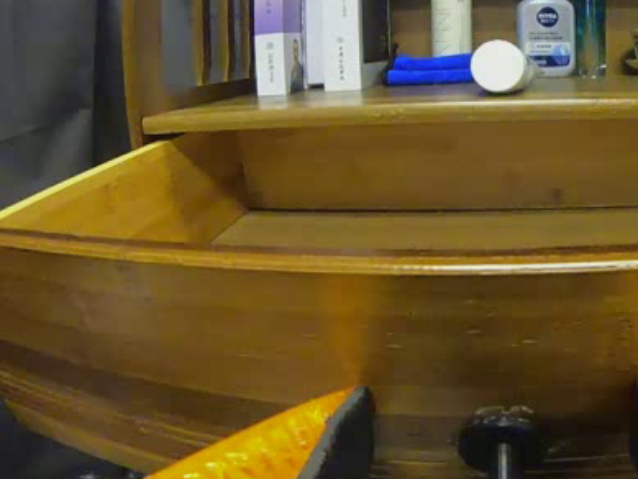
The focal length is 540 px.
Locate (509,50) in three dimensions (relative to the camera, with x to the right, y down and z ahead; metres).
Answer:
(0.117, -0.141, 0.310)

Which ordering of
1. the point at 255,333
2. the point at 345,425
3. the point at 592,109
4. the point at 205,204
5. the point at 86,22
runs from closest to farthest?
the point at 345,425, the point at 255,333, the point at 592,109, the point at 205,204, the point at 86,22

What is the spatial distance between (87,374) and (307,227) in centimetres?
28.6

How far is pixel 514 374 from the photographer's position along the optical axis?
5.31 inches

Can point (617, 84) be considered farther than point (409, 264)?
Yes

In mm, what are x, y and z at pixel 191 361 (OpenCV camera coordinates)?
(-44, 45, 171)

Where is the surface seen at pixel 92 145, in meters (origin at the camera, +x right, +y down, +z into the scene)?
(-0.418, -0.170, 0.889)

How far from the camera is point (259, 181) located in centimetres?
49.7

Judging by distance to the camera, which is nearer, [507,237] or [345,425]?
[345,425]

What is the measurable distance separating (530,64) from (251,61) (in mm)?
299

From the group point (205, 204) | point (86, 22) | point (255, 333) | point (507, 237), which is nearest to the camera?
point (255, 333)

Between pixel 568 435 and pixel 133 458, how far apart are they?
182mm

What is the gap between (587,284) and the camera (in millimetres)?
118

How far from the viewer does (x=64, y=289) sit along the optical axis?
18.0cm

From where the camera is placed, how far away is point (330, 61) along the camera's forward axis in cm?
45.6

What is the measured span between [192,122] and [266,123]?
5.8 cm

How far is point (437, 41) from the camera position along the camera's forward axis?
511 millimetres

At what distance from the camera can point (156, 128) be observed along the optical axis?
374mm

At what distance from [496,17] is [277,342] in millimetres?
577

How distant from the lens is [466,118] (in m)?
0.310

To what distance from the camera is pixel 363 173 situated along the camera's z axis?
461mm

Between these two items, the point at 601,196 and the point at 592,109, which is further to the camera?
the point at 601,196

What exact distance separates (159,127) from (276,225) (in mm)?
147
